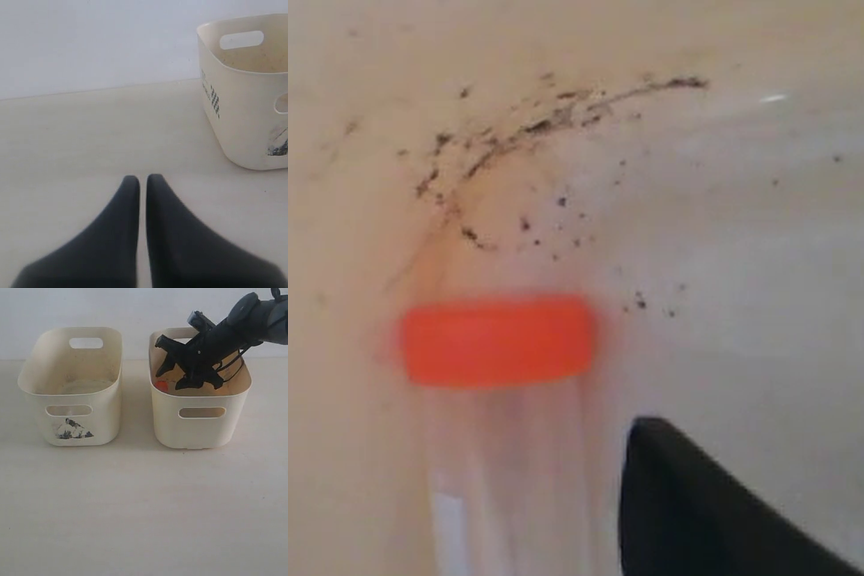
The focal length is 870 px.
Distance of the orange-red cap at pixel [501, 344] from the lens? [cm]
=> 15.3 centimetres
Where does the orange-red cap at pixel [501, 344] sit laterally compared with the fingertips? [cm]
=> 1.0 centimetres right
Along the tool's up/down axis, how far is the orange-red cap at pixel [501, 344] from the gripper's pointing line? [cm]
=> 0.3 centimetres up
